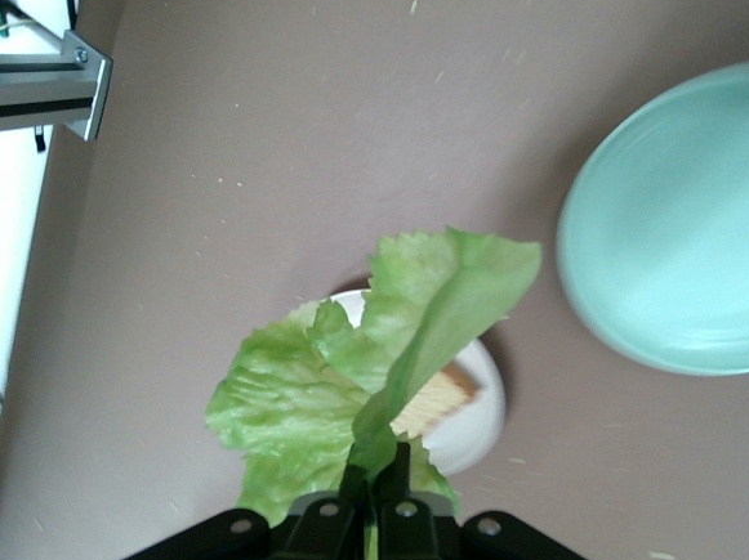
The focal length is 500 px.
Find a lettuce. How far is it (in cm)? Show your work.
Position in the image: (311, 395)
Endpoints: (238, 500), (453, 229)
Apparent size = sqrt((453 - 238)^2 + (500 - 229)^2) = 346 px
Real size: about 11.6 cm
Depth = focal length * real size / apparent size = 500 * 11.6 / 346 = 16.8 cm
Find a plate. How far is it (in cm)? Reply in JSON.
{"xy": [691, 247], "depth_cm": 33.7}
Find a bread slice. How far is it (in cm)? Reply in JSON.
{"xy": [451, 389], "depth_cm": 42.8}
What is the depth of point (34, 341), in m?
0.62
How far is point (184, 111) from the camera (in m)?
0.41
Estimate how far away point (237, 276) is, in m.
0.47
